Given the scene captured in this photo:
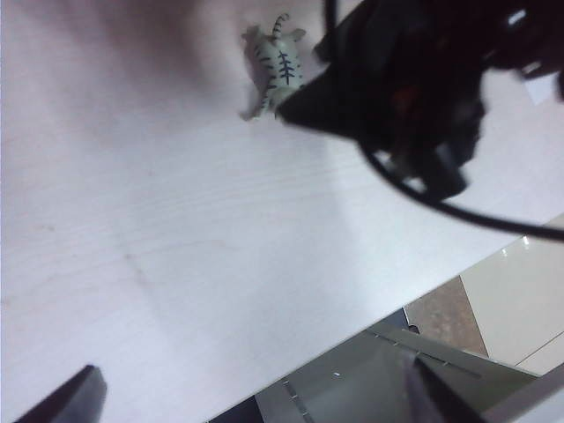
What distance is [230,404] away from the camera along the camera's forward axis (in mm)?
232

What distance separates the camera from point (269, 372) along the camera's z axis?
0.239m

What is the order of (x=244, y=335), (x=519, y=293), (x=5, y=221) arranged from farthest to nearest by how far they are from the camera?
1. (x=519, y=293)
2. (x=244, y=335)
3. (x=5, y=221)

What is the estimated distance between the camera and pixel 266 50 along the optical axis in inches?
9.15

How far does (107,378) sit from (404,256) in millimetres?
190

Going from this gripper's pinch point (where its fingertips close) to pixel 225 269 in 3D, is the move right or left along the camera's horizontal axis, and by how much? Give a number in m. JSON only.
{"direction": "left", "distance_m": 0.028}

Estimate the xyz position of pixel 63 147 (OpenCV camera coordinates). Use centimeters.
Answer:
(-11.4, -3.3, 20.3)

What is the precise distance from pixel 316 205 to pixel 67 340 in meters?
0.153

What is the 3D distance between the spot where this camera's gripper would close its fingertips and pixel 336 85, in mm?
111

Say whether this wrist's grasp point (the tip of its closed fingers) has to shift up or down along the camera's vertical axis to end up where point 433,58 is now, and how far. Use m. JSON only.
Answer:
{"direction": "up", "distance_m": 0.082}

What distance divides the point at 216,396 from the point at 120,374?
5.4 cm

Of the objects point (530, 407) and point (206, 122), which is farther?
point (530, 407)

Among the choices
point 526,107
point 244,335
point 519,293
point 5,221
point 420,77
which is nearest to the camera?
point 420,77

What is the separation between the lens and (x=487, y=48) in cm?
12.0

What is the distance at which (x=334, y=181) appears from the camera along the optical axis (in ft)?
0.817

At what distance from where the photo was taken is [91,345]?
0.686 feet

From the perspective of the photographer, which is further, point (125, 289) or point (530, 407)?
point (530, 407)

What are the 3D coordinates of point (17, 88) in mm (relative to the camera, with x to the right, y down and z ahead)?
(-133, -60, 195)

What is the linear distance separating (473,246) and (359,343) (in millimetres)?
545

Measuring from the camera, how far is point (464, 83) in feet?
0.365

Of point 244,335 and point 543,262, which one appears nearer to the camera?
point 244,335

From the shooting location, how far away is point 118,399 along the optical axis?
0.214 m

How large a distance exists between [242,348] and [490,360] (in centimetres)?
46.8

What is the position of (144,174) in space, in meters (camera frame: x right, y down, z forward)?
(-0.077, -0.020, 0.215)

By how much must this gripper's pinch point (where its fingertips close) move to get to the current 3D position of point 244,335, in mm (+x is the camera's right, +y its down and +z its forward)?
(-17, 34, 139)

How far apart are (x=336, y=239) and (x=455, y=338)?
110.0cm

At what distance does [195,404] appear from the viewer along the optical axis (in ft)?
0.742
